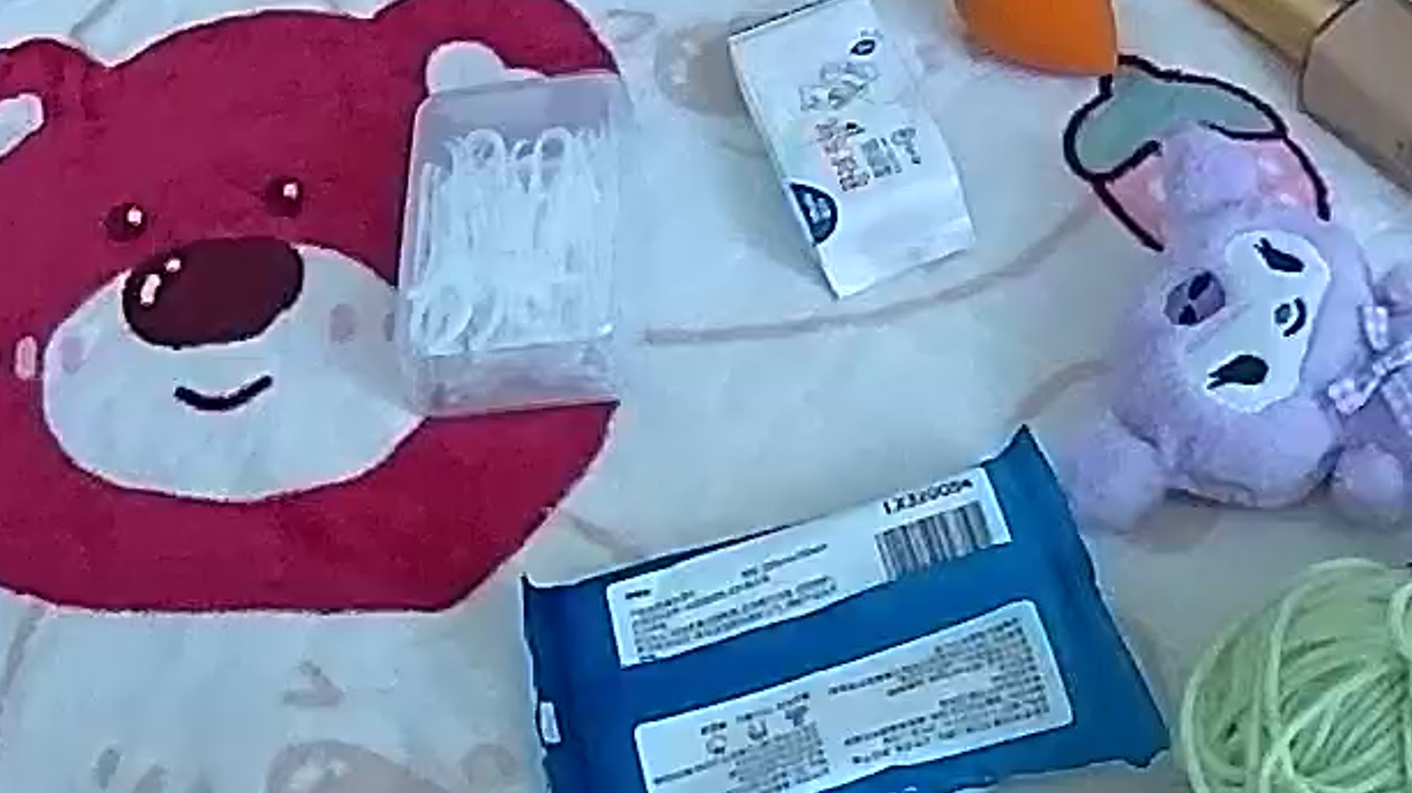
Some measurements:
Is the width of the small white packet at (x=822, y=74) shorter than 2cm? -> nope
Would a person carrying the small white packet over to the green yarn ball have to move it toward the right or the left side of the photo? -> right
Is the purple plush located up or down from the green yarn ball, as seen in the picture? -> up
If the robot picked up the small white packet and carried it to the green yarn ball, would that object end up farther from the camera or closer to it than where it started? -> closer
With respect to the picture, does the green yarn ball head down or up to reach the small white packet? -> up
For the small white packet to end up at the purple plush, does it shift right or left? -> right
